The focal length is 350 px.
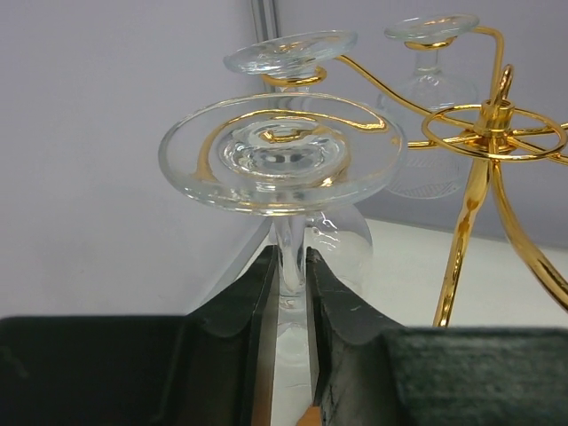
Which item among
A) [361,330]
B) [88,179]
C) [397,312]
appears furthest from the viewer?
[397,312]

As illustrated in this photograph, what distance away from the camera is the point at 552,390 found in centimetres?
2.9

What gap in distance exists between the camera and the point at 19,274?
28.8 cm

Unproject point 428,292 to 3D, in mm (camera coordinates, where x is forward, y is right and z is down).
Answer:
(470, 190, 107)

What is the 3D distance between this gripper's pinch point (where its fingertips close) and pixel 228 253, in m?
0.43

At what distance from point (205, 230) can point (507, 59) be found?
1.570 ft

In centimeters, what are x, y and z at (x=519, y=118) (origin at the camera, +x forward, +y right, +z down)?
(49.1, 33.1, -13.6)

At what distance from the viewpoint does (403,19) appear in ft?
1.58

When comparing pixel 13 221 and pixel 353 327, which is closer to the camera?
pixel 353 327

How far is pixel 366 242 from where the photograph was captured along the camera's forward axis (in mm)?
548

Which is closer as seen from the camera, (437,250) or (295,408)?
(295,408)

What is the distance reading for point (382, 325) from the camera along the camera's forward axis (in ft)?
0.24

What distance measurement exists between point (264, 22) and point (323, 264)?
1.729 ft

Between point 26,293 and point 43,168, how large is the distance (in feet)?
0.36

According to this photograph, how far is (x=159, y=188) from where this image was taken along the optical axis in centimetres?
41.8

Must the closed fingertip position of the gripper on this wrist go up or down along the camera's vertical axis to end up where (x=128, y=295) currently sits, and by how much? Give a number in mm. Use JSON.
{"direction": "down", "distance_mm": 77}

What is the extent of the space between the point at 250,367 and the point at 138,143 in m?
0.37

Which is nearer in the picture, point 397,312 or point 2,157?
point 2,157

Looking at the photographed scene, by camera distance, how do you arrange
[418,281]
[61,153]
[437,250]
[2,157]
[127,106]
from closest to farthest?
[2,157]
[61,153]
[127,106]
[418,281]
[437,250]

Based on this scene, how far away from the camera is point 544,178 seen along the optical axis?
522mm

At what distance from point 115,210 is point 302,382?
0.920 ft

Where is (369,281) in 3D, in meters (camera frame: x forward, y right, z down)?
(0.498, 0.116, 0.098)

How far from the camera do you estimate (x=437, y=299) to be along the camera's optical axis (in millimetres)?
460

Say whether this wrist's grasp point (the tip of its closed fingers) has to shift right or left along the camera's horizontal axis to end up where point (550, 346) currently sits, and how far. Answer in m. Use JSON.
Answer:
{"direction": "right", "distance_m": 0.023}

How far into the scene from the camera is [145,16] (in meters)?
0.36

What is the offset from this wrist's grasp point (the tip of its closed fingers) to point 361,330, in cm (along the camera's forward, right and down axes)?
(-8.2, 1.3, 0.3)

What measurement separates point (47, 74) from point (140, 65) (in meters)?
0.10
